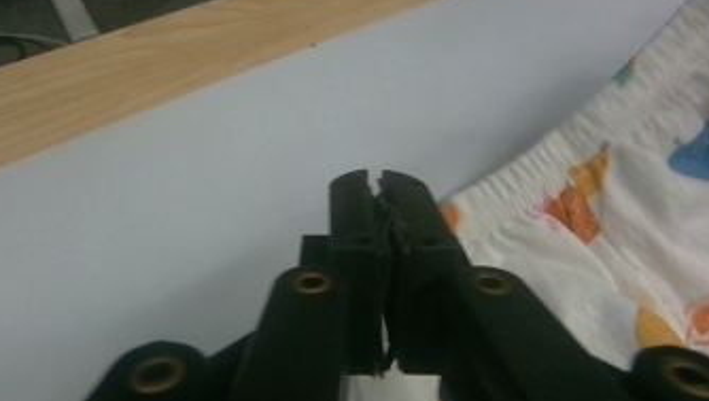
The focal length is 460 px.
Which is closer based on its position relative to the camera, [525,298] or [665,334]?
[525,298]

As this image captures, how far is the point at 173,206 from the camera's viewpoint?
0.633ft

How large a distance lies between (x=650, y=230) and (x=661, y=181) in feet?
0.070

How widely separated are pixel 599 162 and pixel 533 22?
0.443 feet

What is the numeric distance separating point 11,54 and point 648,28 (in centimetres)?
140.0

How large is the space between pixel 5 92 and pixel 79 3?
1234 millimetres

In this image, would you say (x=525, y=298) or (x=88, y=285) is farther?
(x=88, y=285)

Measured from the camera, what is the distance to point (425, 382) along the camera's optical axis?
158 mm

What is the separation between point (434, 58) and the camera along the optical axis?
0.265m

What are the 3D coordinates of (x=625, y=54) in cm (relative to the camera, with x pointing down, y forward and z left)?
(-8.9, 28.5, -16.4)

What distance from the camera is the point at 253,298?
17.4 cm

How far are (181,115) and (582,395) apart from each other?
0.212 metres

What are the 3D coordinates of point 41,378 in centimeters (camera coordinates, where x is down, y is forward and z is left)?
(6.0, 15.0, 10.6)

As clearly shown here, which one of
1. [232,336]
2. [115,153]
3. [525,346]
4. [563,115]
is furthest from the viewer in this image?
[563,115]

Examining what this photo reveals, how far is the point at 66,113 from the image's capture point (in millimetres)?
245

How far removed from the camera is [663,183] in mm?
196

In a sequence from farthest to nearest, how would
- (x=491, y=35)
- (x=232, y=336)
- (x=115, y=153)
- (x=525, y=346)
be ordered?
(x=491, y=35), (x=115, y=153), (x=232, y=336), (x=525, y=346)

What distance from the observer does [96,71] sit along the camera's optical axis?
0.867 ft

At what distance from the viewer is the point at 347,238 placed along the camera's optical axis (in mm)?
84

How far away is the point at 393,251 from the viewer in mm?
87

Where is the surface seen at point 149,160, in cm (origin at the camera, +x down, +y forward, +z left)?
(-1.8, 20.6, 9.4)

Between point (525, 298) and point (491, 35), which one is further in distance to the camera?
point (491, 35)

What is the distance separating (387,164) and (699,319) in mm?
137
